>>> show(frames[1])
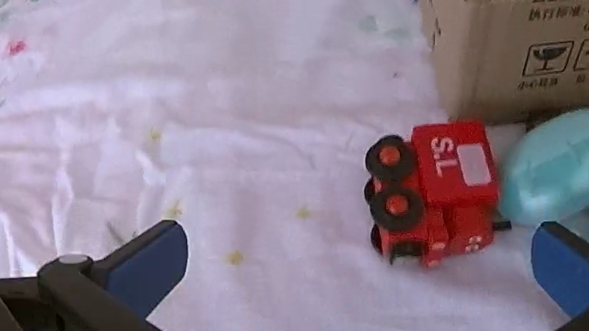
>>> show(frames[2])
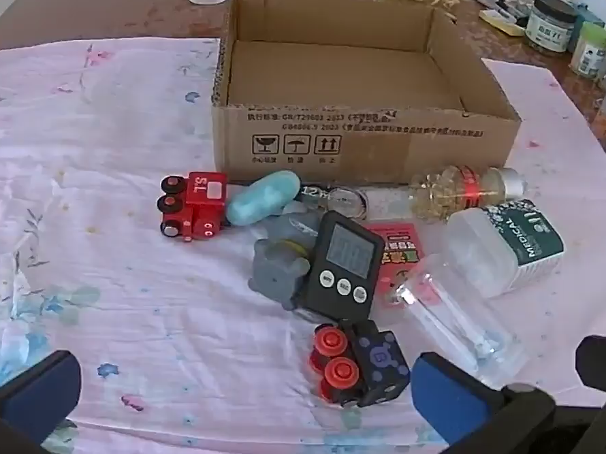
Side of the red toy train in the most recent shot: left.
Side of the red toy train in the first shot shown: right.
